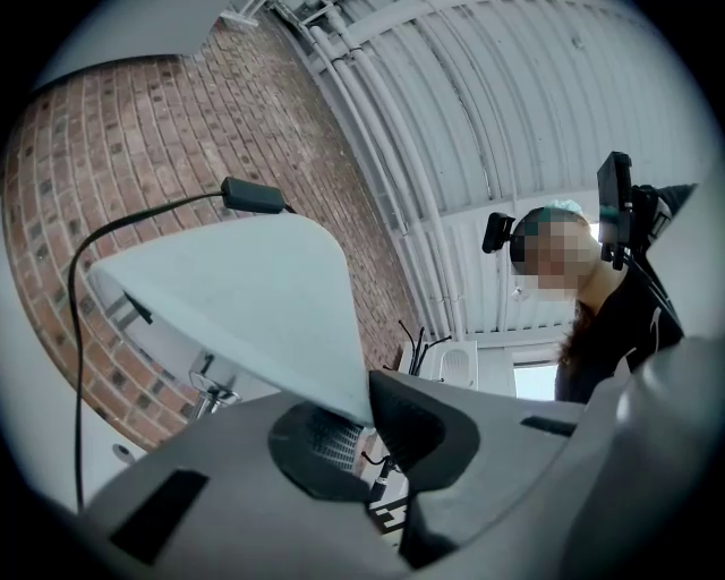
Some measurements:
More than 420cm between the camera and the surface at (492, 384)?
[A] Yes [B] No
[B] No
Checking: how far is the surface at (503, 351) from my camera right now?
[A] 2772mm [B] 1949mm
[B] 1949mm
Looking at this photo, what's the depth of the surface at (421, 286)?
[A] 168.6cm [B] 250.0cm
[A] 168.6cm
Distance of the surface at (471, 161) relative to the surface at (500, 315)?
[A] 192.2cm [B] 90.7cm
[A] 192.2cm
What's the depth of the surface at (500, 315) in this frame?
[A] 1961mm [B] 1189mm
[A] 1961mm
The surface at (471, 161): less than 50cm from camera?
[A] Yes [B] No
[B] No
